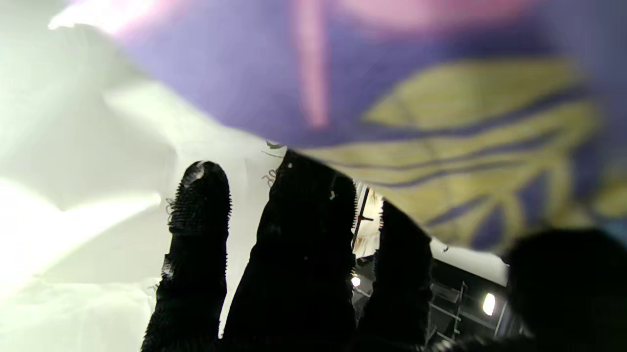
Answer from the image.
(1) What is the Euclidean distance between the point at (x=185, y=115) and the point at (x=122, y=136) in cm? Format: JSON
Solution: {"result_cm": 15}
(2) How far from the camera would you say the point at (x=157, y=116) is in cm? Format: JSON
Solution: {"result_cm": 61}
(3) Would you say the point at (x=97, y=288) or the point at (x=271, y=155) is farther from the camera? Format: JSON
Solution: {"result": "point at (x=271, y=155)"}
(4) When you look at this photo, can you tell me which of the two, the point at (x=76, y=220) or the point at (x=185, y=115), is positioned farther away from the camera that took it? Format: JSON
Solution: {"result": "point at (x=185, y=115)"}
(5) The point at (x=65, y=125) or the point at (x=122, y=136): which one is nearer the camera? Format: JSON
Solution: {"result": "point at (x=65, y=125)"}
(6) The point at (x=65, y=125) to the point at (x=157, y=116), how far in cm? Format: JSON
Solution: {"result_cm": 18}
